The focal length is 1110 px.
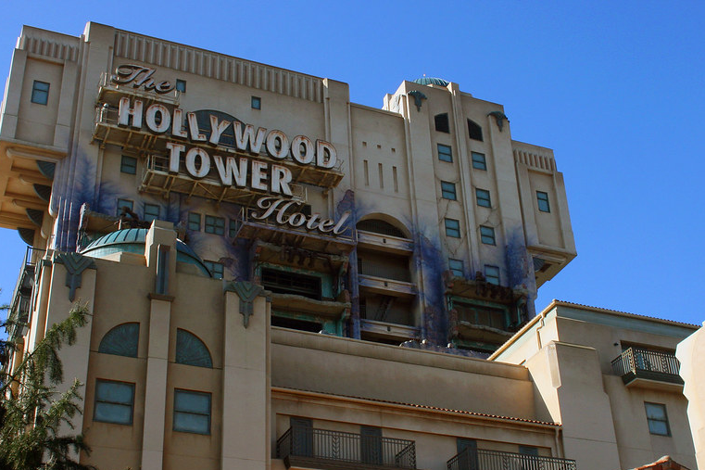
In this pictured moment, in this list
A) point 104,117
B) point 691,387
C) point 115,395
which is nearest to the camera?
point 691,387

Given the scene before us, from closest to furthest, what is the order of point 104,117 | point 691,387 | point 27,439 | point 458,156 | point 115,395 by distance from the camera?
point 27,439, point 691,387, point 115,395, point 104,117, point 458,156

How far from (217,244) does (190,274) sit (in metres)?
20.1

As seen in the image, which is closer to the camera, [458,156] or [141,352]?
[141,352]

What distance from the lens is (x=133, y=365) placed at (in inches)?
1382

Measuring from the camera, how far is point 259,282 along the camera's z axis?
57994mm

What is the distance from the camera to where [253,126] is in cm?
6270

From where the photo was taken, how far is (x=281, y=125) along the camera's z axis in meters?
64.5

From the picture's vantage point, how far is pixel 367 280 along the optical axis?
61813mm

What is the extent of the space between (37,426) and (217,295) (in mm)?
19724

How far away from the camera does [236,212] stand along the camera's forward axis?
5989cm

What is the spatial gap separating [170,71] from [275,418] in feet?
101

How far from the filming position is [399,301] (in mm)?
63476

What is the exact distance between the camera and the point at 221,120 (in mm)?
61305

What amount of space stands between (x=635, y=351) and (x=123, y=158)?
29.0 meters

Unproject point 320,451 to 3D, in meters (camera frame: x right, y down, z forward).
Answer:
(-1.07, 7.18, 36.57)

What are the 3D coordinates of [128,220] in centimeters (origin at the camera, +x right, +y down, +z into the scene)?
(-1116, -74, 5512)

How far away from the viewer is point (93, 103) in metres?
59.5

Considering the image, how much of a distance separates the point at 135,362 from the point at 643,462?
64.5 feet

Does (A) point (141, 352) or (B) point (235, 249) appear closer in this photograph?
(A) point (141, 352)

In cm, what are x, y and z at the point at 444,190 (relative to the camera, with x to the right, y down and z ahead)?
(557, -270, 6727)

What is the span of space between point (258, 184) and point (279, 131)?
4339 millimetres

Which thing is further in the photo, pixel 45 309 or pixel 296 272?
pixel 296 272
